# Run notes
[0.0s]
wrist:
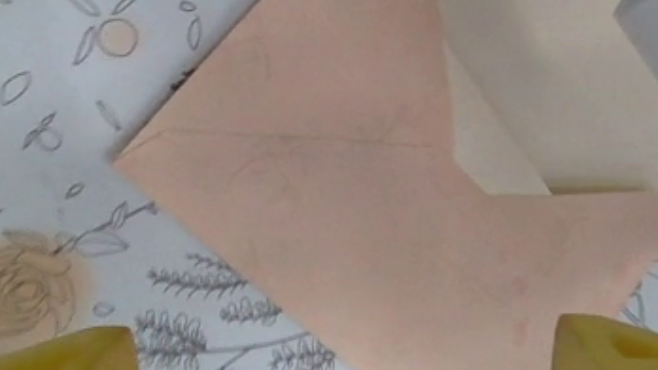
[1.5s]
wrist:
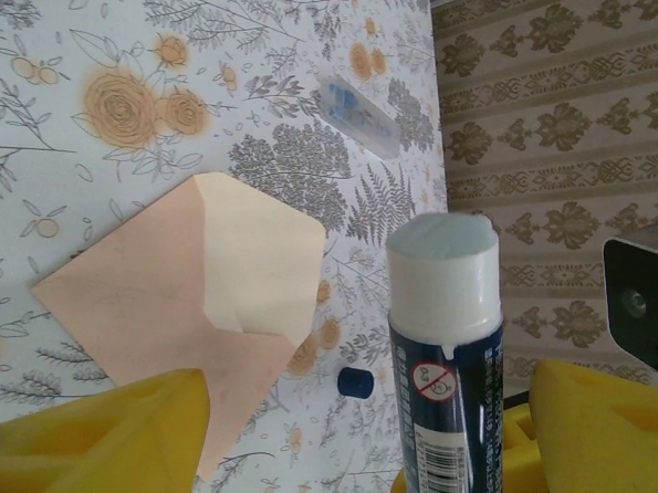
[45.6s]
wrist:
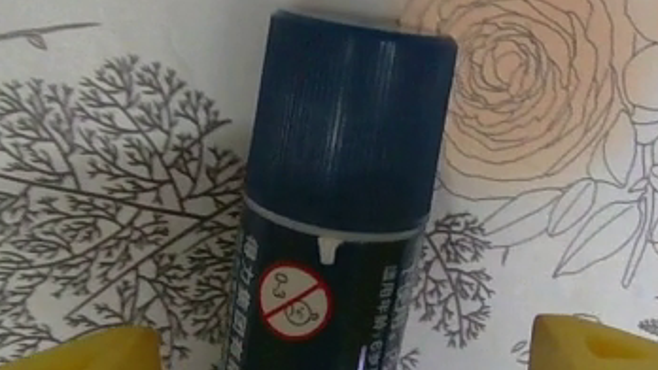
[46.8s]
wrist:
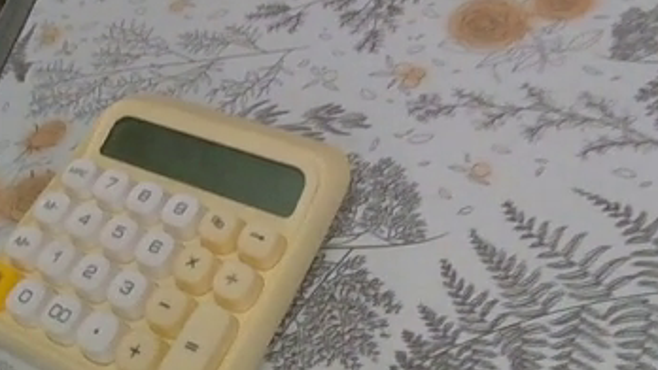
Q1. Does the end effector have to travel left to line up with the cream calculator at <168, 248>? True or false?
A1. true

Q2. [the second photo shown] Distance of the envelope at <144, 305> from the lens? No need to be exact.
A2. approximately 10 in

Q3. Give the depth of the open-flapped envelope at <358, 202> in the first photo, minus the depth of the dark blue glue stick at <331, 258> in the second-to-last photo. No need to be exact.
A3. 4 in

